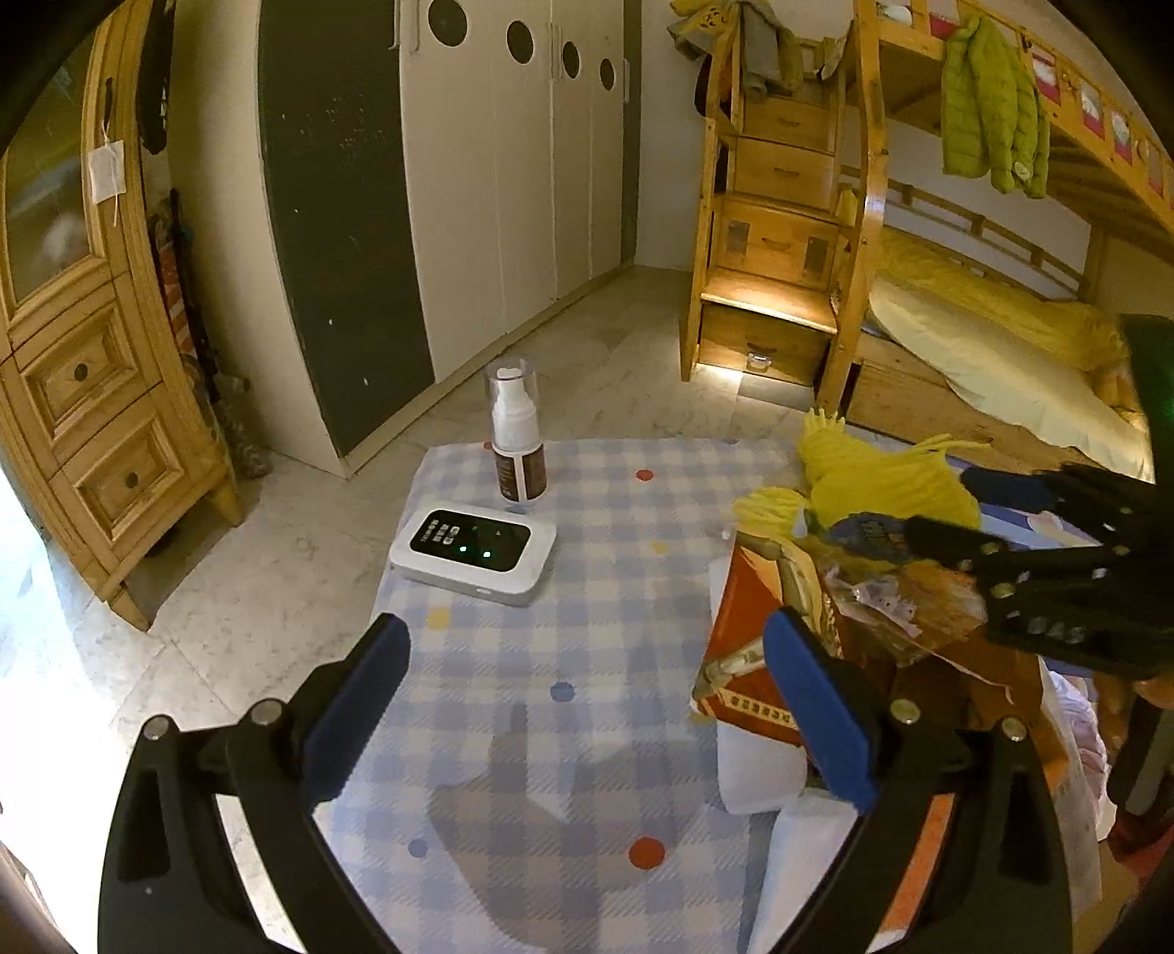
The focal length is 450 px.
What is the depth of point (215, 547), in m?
0.807
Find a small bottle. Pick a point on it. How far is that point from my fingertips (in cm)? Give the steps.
Where the fingertips would meet: pixel (584, 614), depth ≈ 13.1 cm
Small bottle: pixel (519, 452), depth ≈ 28.1 cm
Forward = object depth − fingertip depth = 28.1 − 13.1 = 15.0 cm
Right of the fingertips ≈ -4.1 cm
Down from the fingertips ≈ -6.3 cm
Distance = √(forward² + right² + down²) = √(15.0² + (-4.1)² + (-6.3)²) = 16.8 cm
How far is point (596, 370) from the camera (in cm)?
138.6
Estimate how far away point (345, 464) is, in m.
0.965
